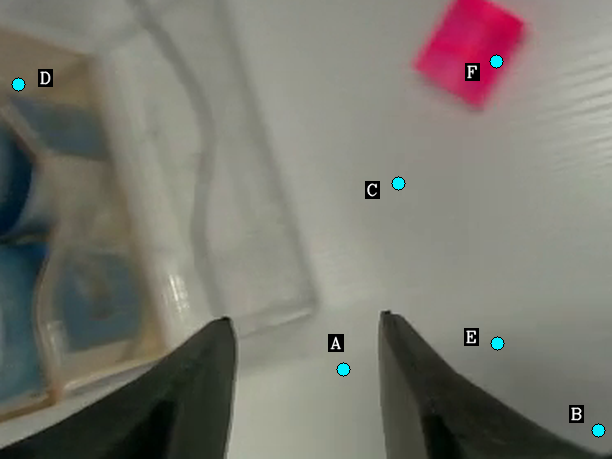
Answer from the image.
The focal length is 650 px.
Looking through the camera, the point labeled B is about 20 cm away.
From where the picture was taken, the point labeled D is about 26 cm away.
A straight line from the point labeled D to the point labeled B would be 25 cm long.
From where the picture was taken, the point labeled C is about 24 cm away.
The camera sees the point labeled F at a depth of 21 cm.
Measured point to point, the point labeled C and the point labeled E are 7 cm apart.
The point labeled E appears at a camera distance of 22 cm.
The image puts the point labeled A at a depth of 25 cm.
